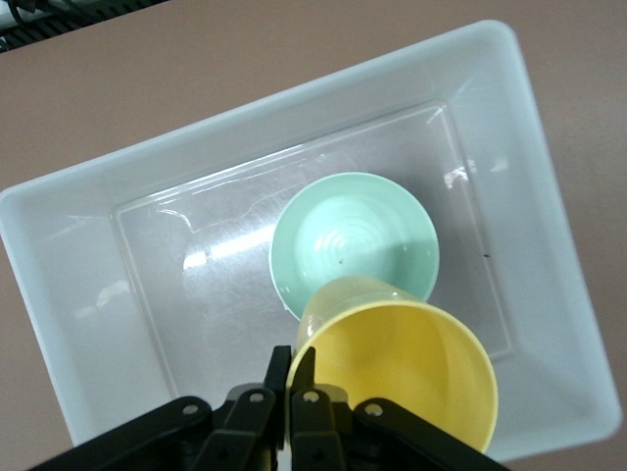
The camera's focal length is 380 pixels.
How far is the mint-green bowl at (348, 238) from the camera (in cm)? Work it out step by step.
Actual size ≈ 12.7 cm
Edge pixels: (269, 252), (435, 229)
Size in pixels = √((435 - 269)² + (252 - 229)²) = 168 px
Depth = focal length × actual size / size in pixels = 380 × 12.7 / 168 = 28.7 cm
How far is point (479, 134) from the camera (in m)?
0.269
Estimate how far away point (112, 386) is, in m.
0.278
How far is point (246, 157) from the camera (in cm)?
30.4
